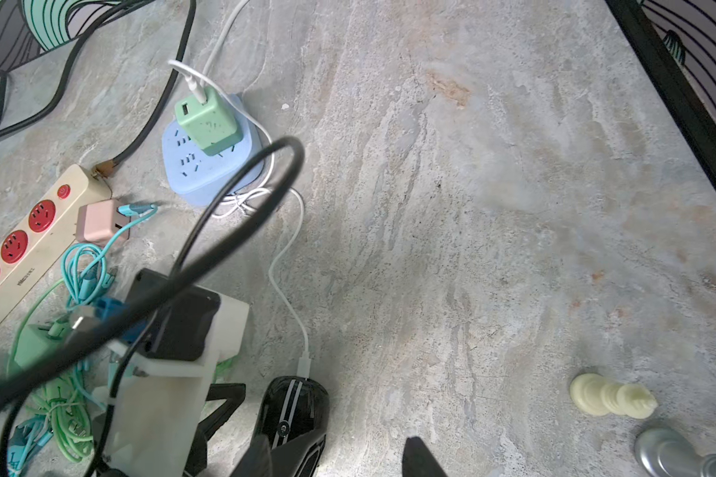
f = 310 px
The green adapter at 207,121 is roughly 4.6 cm across.
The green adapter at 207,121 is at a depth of 28.5 cm.
